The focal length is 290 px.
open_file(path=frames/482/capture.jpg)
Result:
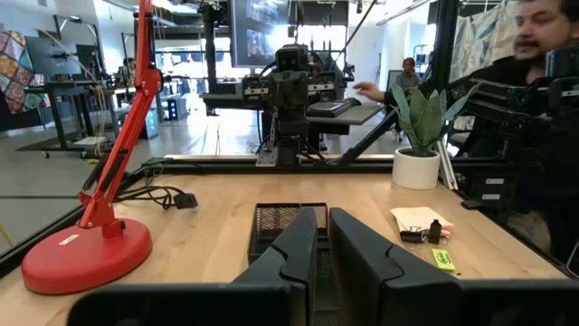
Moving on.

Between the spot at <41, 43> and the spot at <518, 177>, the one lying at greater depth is the spot at <41, 43>.
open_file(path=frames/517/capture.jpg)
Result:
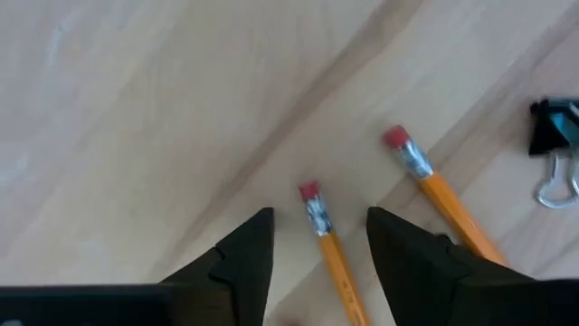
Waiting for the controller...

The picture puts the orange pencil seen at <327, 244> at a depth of 10.7 centimetres.
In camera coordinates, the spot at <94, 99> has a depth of 9.8 centimetres.
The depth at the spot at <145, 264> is 11.2 centimetres.
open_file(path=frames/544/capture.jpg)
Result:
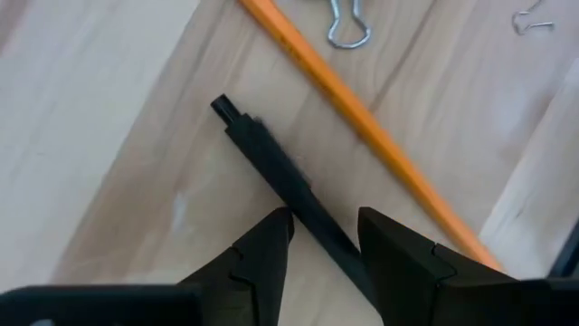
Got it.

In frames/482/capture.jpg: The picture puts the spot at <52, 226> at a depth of 46.2 centimetres.
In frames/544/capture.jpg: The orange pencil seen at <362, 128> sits 10.4 centimetres from the camera.
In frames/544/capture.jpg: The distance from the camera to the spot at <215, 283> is 5.7 centimetres.
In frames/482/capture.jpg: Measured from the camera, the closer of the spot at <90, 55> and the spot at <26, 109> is the spot at <90, 55>.
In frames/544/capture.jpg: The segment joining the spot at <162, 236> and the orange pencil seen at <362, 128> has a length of 7.9 centimetres.
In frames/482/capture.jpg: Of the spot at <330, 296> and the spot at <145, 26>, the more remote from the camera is the spot at <145, 26>.
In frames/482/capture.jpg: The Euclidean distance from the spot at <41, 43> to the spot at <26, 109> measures 161.5 centimetres.
